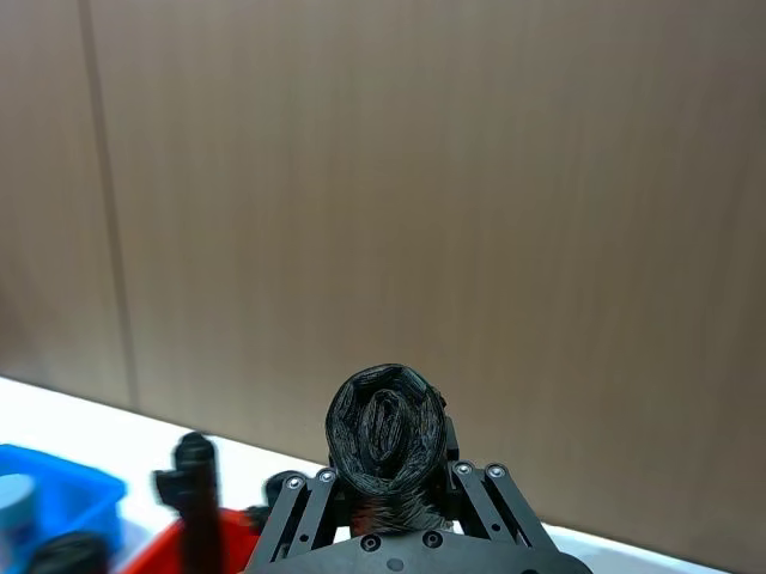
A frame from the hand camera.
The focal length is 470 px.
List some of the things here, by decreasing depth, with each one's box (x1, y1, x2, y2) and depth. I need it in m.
blue plastic bin: [0, 445, 127, 574]; 0.478 m
red plastic bin: [123, 509, 259, 574]; 0.398 m

